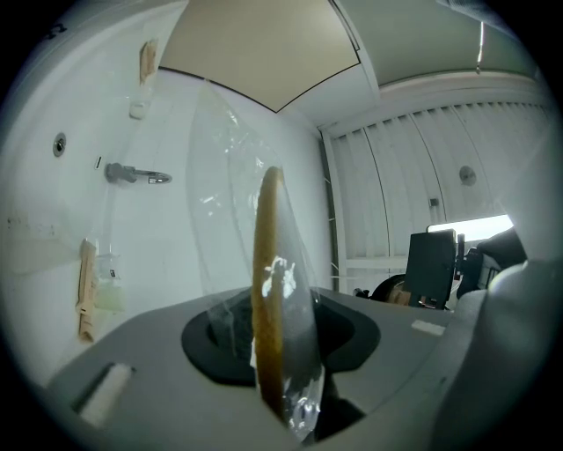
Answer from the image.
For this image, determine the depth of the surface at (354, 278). 1.407 metres
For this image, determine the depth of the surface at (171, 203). 0.454 metres
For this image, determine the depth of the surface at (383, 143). 1.306 metres
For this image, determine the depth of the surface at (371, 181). 1.427 metres
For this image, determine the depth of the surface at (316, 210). 1.400 metres
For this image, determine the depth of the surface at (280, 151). 1.048 metres
